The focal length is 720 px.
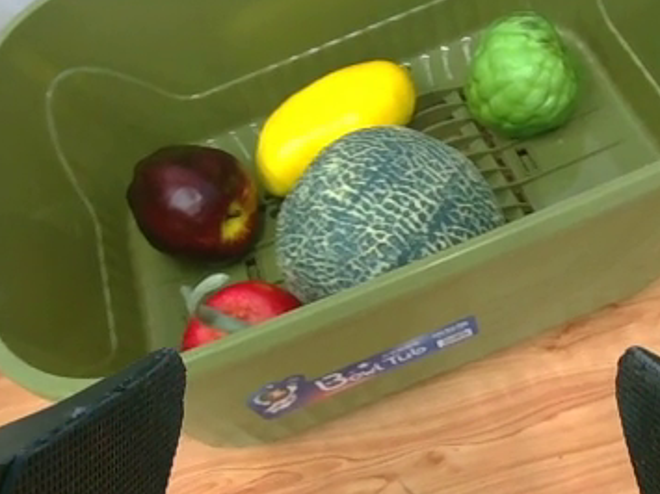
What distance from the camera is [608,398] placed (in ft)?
1.300

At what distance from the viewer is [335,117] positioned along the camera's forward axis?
0.457 meters

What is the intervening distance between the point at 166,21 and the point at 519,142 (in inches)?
9.34

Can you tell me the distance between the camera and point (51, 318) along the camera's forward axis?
373mm

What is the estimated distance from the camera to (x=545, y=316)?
0.382 meters

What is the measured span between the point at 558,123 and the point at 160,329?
0.280 metres

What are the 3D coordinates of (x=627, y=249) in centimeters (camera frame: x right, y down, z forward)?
(14.6, 0.1, 34.0)

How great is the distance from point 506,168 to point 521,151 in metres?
0.015

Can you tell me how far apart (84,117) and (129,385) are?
1.253ft

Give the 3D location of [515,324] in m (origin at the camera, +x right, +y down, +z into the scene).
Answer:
(0.099, 0.041, 0.375)

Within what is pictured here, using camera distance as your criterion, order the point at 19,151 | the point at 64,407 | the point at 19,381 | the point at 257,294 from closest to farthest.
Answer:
the point at 64,407 < the point at 19,381 < the point at 257,294 < the point at 19,151

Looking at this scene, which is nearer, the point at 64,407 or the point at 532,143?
the point at 64,407

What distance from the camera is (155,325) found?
0.464 m

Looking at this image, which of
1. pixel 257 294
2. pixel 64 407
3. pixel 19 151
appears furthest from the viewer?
pixel 19 151

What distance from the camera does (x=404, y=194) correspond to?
0.332 m

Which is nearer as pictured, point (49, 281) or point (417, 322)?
point (417, 322)

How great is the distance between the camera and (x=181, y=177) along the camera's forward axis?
444mm

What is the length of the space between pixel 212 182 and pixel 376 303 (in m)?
0.188

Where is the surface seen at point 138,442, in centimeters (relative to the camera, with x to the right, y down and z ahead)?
(-3.3, 3.4, 12.9)

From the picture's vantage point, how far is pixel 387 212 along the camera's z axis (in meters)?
0.330

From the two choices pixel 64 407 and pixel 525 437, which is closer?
pixel 64 407

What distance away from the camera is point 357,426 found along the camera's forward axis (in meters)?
0.430
